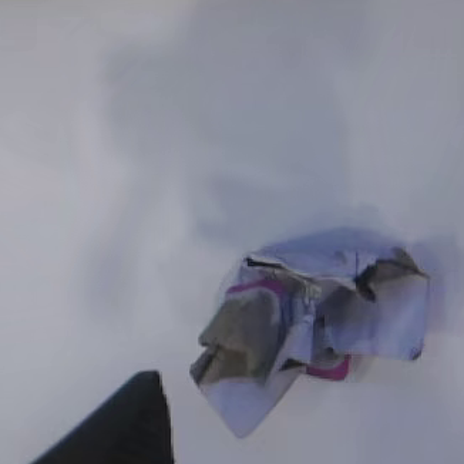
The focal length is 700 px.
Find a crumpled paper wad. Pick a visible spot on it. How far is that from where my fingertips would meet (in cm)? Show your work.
Where the fingertips would meet: pixel (329, 388), depth ≈ 12.1 cm
Crumpled paper wad: pixel (306, 328), depth ≈ 15.6 cm
Ahead = object depth − fingertip depth = 15.6 − 12.1 = 3.5 cm
Right of the fingertips ≈ -0.5 cm
Down from the fingertips ≈ -0.6 cm
Distance = √(ahead² + right² + down²) = √(3.5² + (-0.5)² + (-0.6)²) = 3.6 cm
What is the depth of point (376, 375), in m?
0.18
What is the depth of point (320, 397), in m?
0.19
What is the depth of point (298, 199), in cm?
17.8
